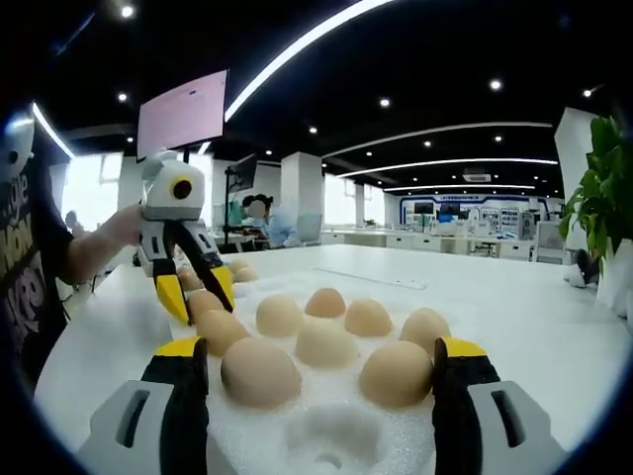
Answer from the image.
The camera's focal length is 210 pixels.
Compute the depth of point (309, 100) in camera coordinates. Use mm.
Looks like 2771 mm.
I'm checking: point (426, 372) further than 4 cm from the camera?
Yes.
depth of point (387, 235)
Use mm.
Roughly 2904 mm.
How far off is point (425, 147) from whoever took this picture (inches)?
Depth: 159.3 in.
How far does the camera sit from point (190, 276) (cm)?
Roughly 25.8 cm.
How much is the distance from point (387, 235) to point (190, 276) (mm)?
Roughly 2895 mm in a straight line.
